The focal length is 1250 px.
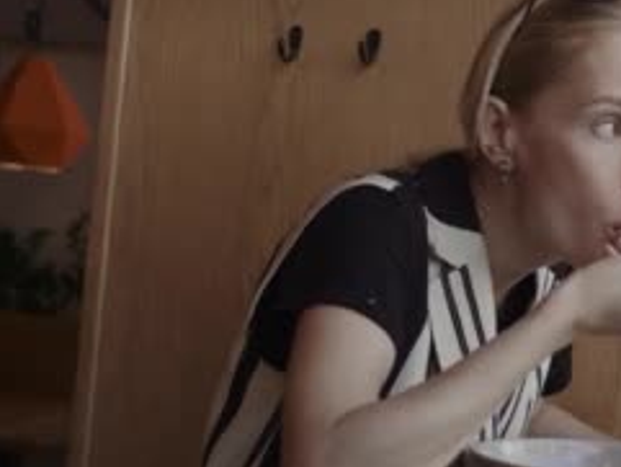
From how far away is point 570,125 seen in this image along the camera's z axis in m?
1.28

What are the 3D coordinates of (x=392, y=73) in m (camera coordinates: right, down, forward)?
(0.13, -0.24, 1.91)

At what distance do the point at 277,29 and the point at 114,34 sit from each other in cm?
28

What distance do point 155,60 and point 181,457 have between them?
25.4 inches

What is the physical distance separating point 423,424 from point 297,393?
11cm

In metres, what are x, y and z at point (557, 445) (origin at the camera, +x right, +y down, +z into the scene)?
(0.28, 0.24, 1.37)

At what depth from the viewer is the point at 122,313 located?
2077 mm

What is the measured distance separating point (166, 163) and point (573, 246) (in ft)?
2.99

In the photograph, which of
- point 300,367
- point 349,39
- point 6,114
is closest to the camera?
point 300,367

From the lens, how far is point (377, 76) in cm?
192

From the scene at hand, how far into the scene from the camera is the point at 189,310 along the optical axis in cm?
203

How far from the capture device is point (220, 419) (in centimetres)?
131

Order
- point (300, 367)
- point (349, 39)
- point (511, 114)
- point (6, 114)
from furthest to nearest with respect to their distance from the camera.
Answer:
point (6, 114)
point (349, 39)
point (511, 114)
point (300, 367)

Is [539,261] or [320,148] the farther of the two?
[320,148]

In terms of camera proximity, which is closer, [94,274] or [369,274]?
[369,274]

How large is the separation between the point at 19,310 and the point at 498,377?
502 cm

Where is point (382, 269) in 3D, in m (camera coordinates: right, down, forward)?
(0.07, 0.03, 1.15)

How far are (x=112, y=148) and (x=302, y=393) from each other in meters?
1.10

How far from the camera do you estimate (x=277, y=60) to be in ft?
6.56

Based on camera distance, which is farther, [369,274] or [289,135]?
[289,135]

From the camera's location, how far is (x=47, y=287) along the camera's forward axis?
20.4 feet

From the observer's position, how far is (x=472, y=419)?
111cm

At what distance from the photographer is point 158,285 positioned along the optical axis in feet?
6.74
